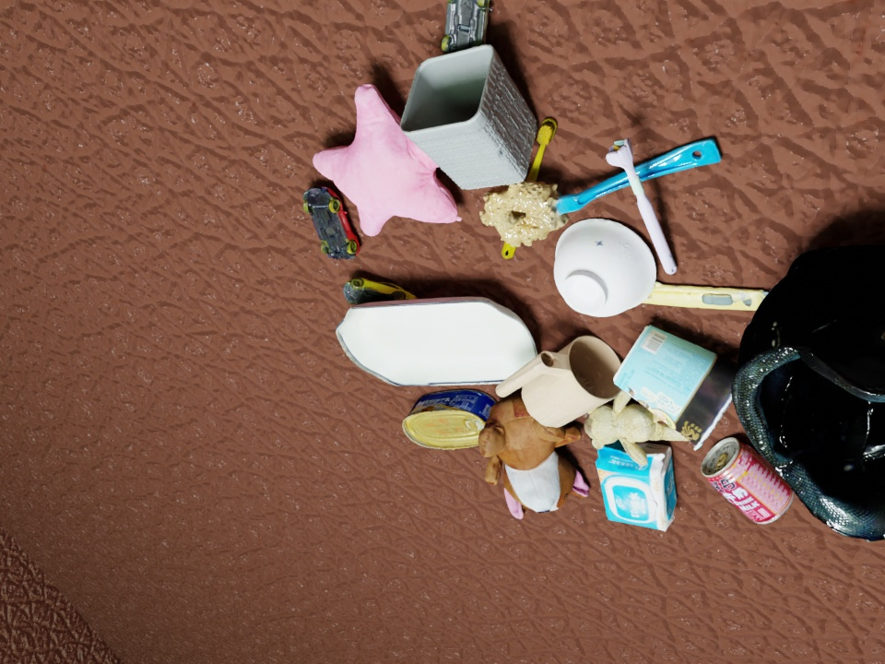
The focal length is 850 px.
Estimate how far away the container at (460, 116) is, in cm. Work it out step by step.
Opposite edges: (470, 47), (470, 189)
Physical size ~ 14.1 cm
Size in the image = 189 - 47 = 142 px
Distance = focal length * physical size / size in the image = 850 * 14.1 / 142 = 84.4 cm
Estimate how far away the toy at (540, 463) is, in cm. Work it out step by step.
Opposite edges: (517, 392), (517, 518)
Physical size ~ 17.2 cm
Size in the image = 518 - 392 = 126 px
Distance = focal length * physical size / size in the image = 850 * 17.2 / 126 = 116.0 cm
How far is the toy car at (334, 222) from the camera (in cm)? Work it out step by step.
Opposite edges: (315, 187), (346, 259)
Physical size ~ 9.9 cm
Size in the image = sqrt((346 - 315)**2 + (259 - 187)**2) = 78 px
Distance = focal length * physical size / size in the image = 850 * 9.9 / 78 = 107.9 cm
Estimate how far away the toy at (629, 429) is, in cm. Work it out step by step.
Opposite edges: (617, 393), (684, 441)
Physical size ~ 10.2 cm
Size in the image = sqrt((684 - 617)**2 + (441 - 393)**2) = 82 px
Distance = focal length * physical size / size in the image = 850 * 10.2 / 82 = 105.7 cm
